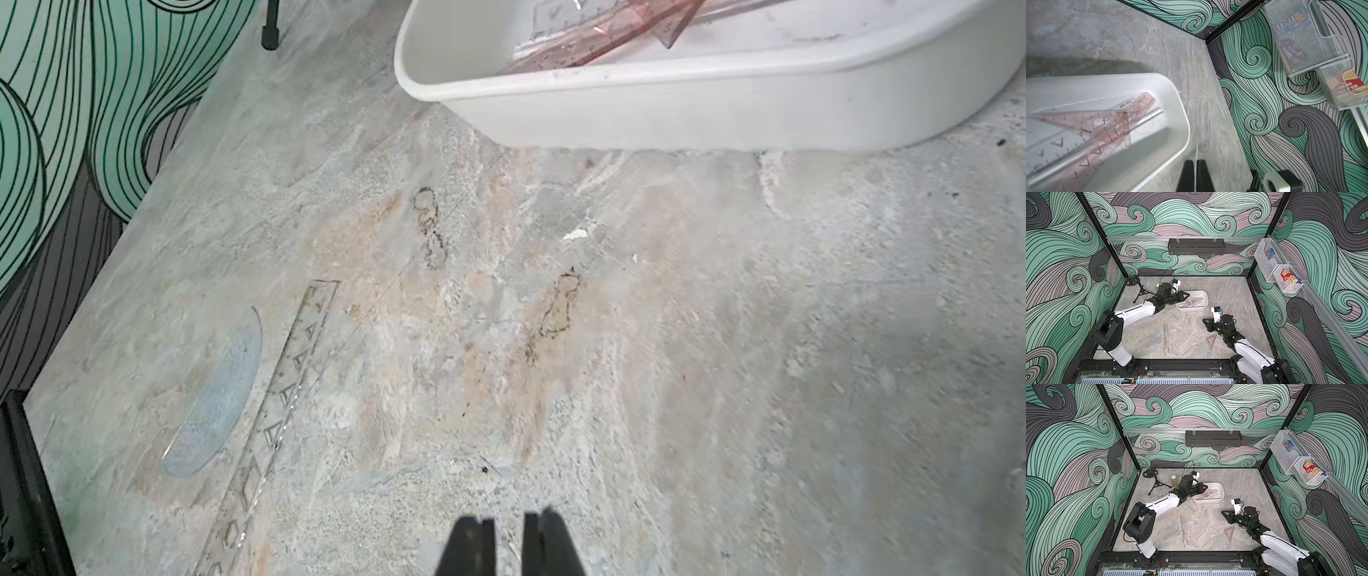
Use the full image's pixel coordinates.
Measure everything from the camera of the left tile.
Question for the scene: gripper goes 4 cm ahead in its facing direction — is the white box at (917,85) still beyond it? Yes
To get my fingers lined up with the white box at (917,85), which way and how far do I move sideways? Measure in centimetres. It's 11 cm right.
